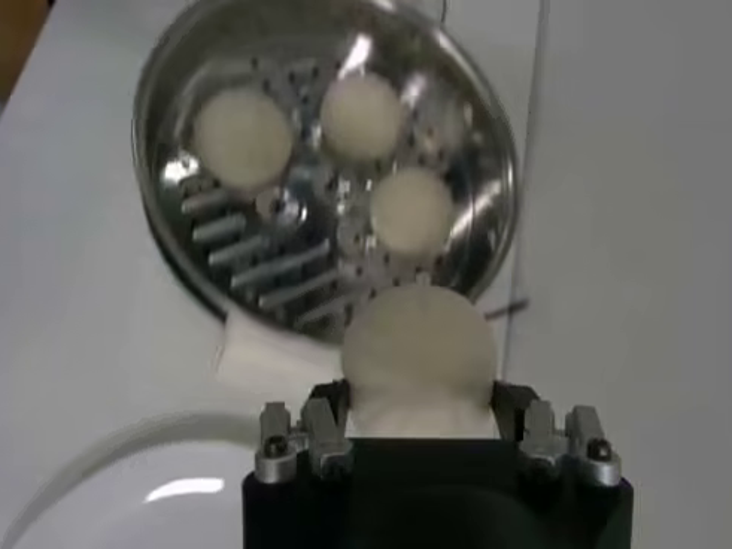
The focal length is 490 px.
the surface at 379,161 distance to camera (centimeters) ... 45
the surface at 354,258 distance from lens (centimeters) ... 43
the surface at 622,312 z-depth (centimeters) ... 67
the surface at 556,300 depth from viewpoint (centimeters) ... 65
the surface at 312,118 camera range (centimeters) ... 44
